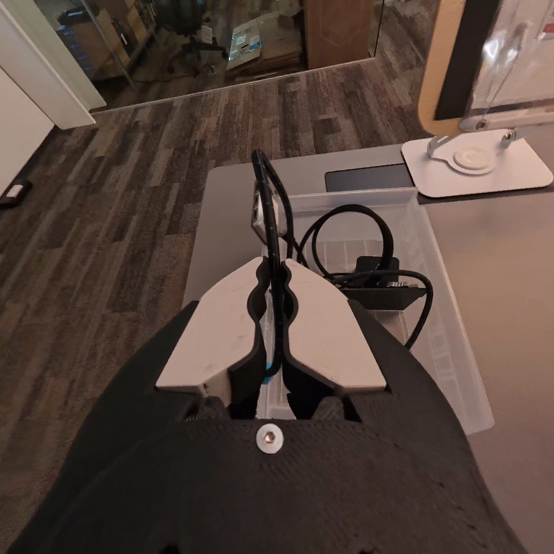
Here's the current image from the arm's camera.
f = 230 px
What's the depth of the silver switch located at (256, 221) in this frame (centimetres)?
Roughly 27.3 centimetres

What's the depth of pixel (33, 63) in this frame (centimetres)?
Roughly 195.1 centimetres

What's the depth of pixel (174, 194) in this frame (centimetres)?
Roughly 165.7 centimetres

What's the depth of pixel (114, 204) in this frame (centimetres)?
Roughly 171.7 centimetres

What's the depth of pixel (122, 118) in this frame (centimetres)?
Roughly 235.1 centimetres

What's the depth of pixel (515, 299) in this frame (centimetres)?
Roughly 33.2 centimetres

